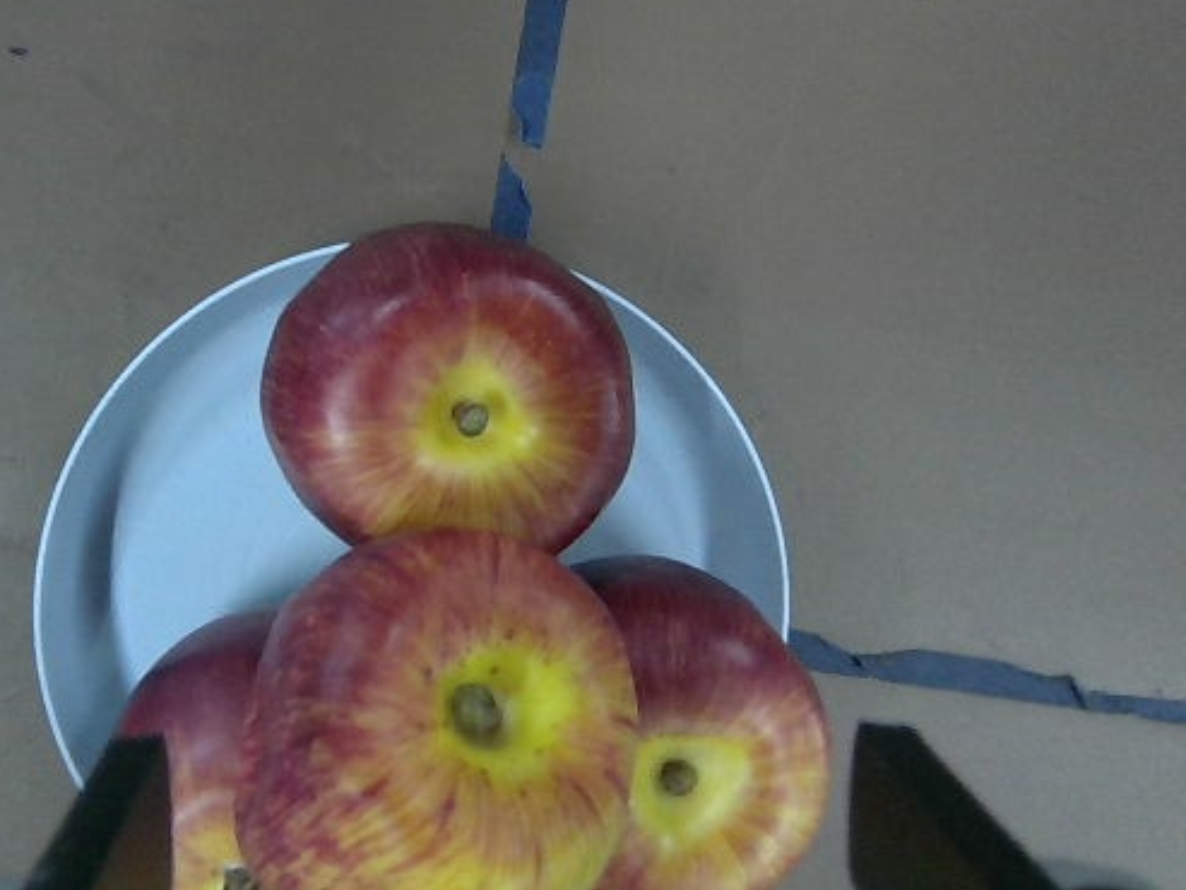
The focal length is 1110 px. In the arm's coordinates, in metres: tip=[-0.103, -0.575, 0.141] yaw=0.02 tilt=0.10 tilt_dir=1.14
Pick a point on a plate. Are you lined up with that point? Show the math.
Plate: pixel (179, 527)
Going straight down, the gripper lands at: (500, 747)
Offset right in the picture ≈ -0.069 m
Offset up in the picture ≈ 0.016 m
Picture right, in the arm's axes = (cos(yaw), sin(yaw)) = (cos(0.02), sin(0.02)) = (1.000, 0.020)
Picture up, in the arm's axes = (-sin(yaw), cos(yaw)) = (-0.020, 1.000)
Move = offset right × picture right + offset up × picture up = -0.069 × (1.000, 0.020) + 0.016 × (-0.020, 1.000) = (-0.069, 0.015) m
New position = tip + move = (-0.103, -0.575) + (-0.069, 0.015) = (-0.172, -0.560) m
Length of the move = √((-0.069)² + 0.015²) = 0.071 m
Lined up (within 0.02 m)? 0.071 ≥ 0.02, so no
